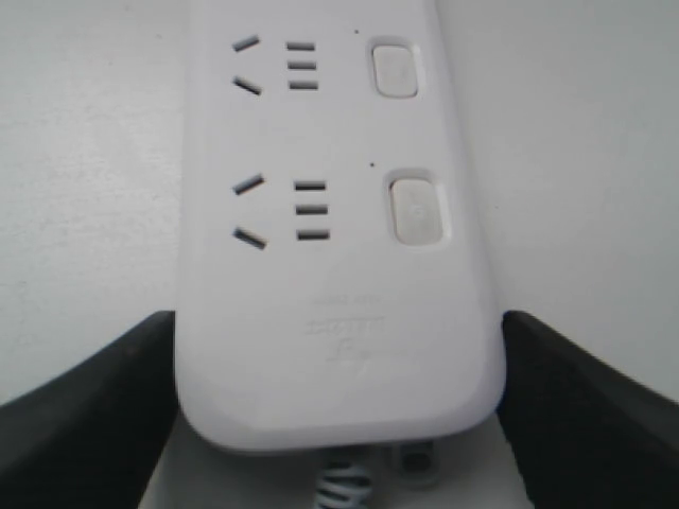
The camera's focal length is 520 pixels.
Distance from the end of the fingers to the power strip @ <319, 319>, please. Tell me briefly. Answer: Approximately 1.5 centimeters.
